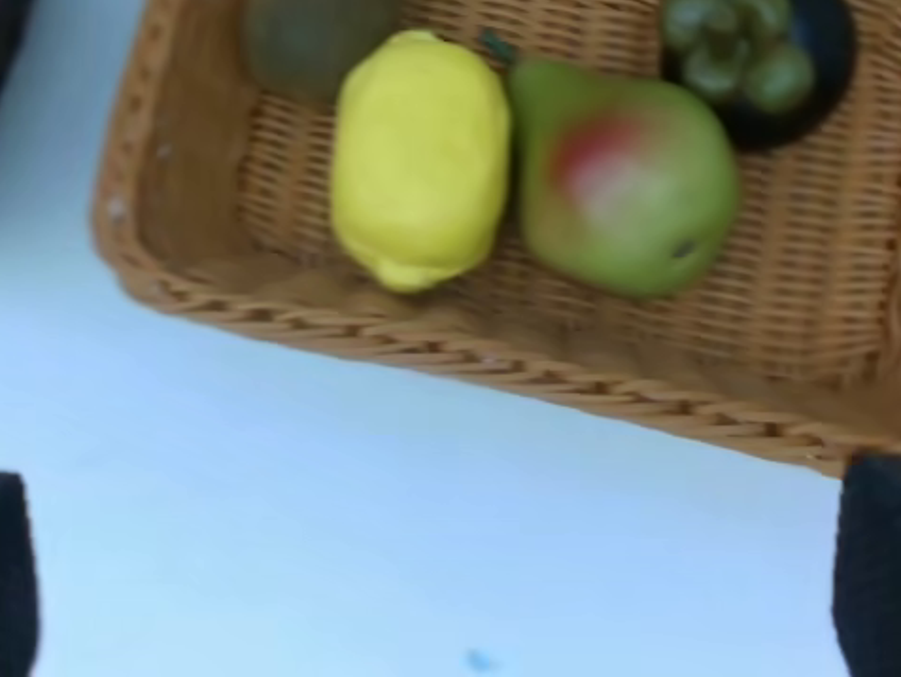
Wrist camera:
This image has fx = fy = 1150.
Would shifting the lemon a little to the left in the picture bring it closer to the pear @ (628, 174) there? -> no
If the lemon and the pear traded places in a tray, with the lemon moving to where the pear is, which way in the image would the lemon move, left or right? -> right
